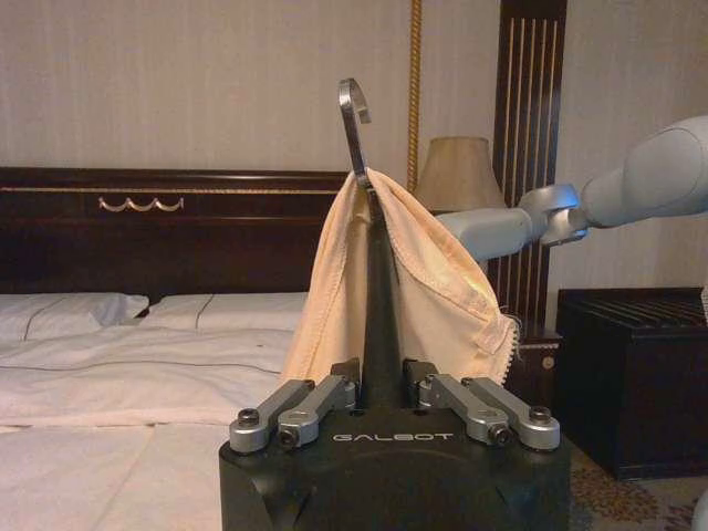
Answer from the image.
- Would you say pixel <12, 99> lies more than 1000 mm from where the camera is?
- Yes.
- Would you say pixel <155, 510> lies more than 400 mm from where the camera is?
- Yes.
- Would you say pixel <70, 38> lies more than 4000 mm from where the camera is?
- No.
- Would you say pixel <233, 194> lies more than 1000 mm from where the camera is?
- Yes.
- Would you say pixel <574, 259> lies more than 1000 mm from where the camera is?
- Yes.
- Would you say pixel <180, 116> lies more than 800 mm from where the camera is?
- Yes.
